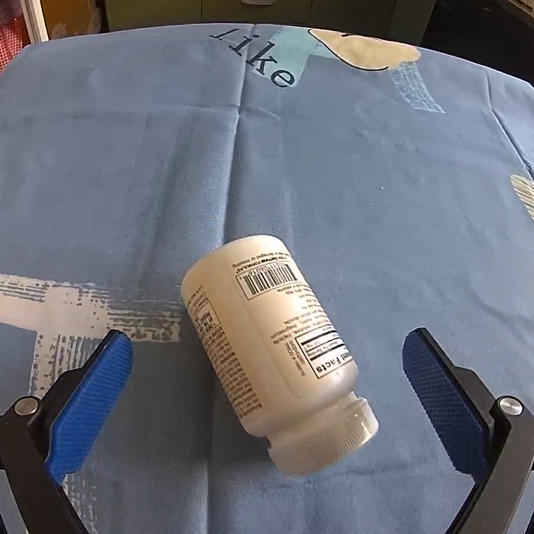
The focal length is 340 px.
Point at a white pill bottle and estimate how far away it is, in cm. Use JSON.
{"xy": [286, 370], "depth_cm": 9.7}
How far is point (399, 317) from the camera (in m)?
0.16
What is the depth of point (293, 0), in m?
1.16
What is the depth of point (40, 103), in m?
0.22
